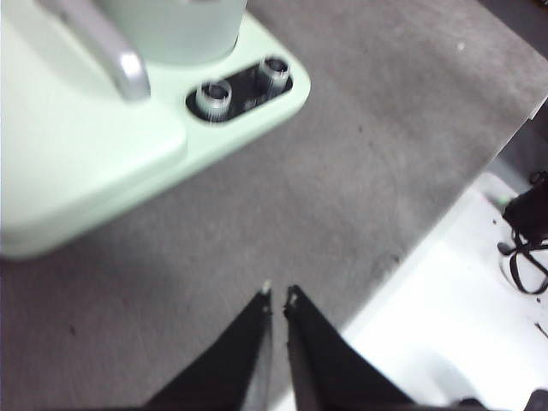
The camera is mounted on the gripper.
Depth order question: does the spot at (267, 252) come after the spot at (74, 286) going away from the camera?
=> Yes.
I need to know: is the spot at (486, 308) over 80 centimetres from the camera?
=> No.
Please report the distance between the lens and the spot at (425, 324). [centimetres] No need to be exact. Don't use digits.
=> Forty centimetres.
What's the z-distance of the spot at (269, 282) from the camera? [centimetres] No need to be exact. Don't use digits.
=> Thirty-seven centimetres.
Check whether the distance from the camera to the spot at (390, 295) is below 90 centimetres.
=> Yes.
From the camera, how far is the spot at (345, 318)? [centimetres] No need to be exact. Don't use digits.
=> Thirty-eight centimetres.
